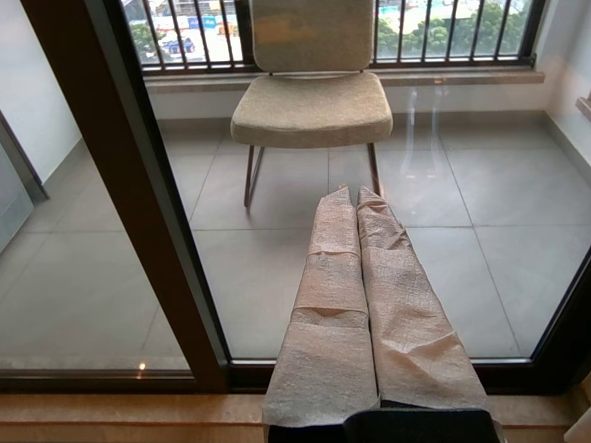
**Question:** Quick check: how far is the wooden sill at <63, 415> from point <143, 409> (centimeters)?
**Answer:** 23.1cm

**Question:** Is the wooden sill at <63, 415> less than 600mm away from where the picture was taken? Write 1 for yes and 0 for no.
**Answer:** 0

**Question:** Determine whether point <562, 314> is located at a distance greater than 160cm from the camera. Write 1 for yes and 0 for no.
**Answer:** 0

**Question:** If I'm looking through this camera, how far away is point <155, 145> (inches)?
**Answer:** 28.9in

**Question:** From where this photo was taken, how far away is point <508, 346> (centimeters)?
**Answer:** 111.0cm

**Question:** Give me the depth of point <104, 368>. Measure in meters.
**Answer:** 1.297m

